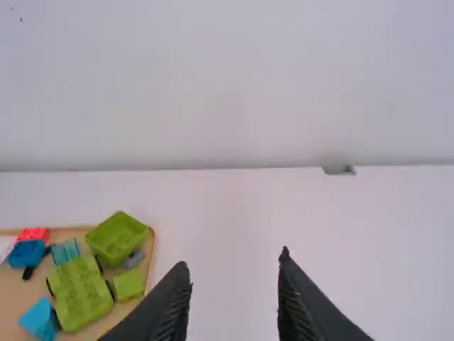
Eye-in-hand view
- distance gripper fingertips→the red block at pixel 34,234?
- Approximately 43.5 cm
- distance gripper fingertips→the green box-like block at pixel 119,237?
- Approximately 35.0 cm
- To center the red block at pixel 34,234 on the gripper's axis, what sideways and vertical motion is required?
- 29.6 cm left, 18.9 cm down
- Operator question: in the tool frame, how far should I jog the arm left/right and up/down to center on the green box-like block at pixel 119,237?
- 16.4 cm left, 18.6 cm down
